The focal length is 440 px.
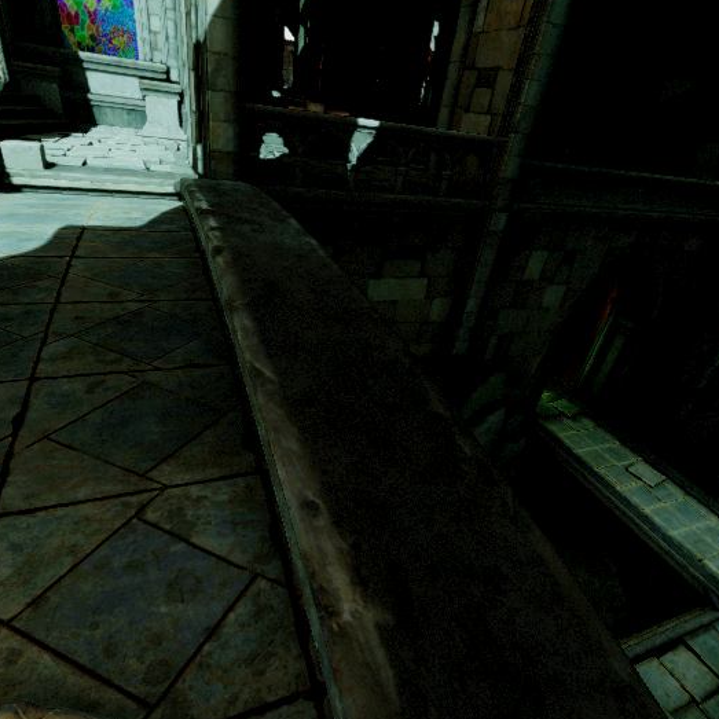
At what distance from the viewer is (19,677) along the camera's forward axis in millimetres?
1101

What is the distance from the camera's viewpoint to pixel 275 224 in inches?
137

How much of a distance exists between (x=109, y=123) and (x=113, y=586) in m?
12.8

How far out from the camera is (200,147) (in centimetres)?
721

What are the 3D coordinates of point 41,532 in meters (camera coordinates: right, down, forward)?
(-1.06, 0.58, 1.40)

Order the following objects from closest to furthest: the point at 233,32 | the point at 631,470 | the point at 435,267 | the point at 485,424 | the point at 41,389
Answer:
the point at 41,389 → the point at 233,32 → the point at 435,267 → the point at 485,424 → the point at 631,470

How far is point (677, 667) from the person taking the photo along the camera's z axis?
834cm

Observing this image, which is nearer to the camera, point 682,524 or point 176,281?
point 176,281

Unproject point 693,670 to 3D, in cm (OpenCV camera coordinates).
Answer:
(631, 590, 834)

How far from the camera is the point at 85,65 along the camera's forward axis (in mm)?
10397

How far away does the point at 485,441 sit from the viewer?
1155cm

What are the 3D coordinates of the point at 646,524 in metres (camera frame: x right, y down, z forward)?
(7.37, 4.27, 11.44)

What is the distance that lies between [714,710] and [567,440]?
24.5 feet

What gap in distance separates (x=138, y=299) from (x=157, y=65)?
11.1 metres

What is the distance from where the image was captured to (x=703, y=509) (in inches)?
486

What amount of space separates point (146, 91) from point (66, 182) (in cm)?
581

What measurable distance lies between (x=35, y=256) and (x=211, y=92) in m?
4.96

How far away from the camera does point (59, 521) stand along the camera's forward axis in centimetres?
144

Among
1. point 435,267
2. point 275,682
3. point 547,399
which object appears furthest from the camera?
point 547,399

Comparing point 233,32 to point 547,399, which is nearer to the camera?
point 233,32

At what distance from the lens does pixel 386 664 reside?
1.04 meters

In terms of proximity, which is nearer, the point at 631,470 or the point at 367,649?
the point at 367,649

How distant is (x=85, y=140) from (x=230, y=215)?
819 centimetres
